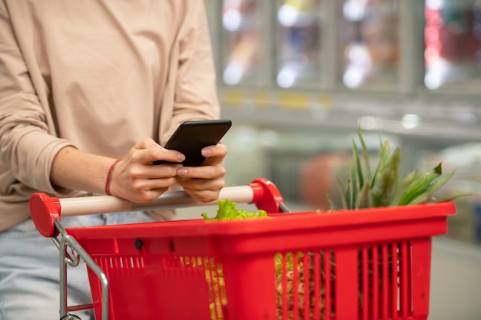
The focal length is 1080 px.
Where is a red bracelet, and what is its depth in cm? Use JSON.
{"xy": [111, 176], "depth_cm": 165.1}
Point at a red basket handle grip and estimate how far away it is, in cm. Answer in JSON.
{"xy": [166, 201], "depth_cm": 169.0}
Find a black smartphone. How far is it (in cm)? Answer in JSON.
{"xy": [196, 139], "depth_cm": 152.4}
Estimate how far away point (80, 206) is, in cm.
160.5
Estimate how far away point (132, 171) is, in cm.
157.3
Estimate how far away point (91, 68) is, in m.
1.846
